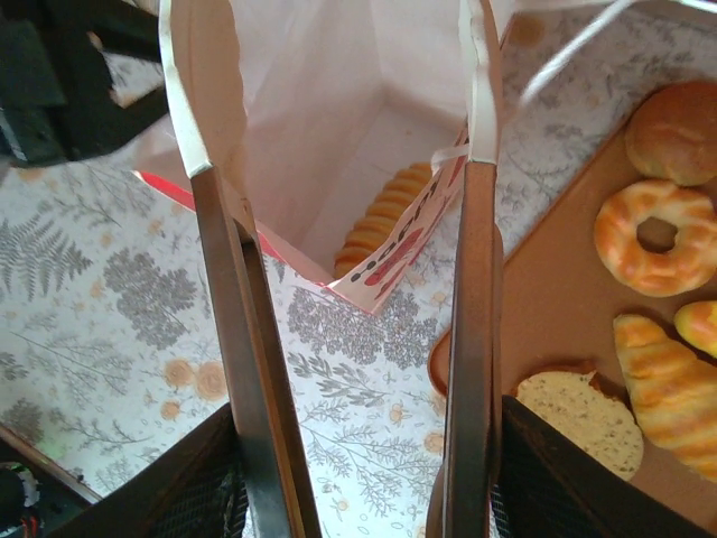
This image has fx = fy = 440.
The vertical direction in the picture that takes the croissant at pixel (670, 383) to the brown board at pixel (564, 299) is up.
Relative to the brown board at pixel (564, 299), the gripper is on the left.
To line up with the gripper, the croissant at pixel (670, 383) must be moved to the left in this image.
